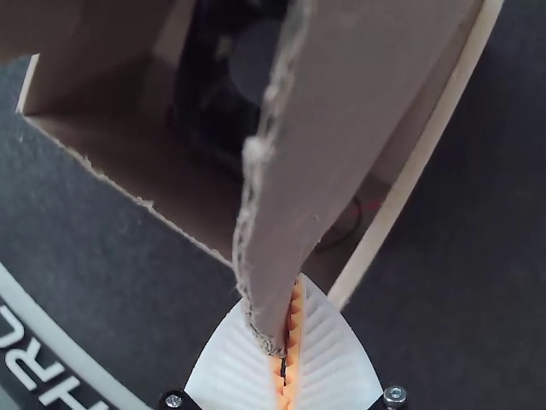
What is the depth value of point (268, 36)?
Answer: 20.6 cm
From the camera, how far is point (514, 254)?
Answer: 20.7 cm
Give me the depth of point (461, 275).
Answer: 21.9 cm
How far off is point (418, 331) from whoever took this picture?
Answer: 23.1 cm
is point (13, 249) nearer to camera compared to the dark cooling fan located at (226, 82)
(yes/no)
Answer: No
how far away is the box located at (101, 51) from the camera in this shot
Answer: 21.3 cm
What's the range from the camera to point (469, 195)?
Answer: 21.2 cm
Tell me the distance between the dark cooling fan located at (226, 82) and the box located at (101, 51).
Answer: 6.9 cm
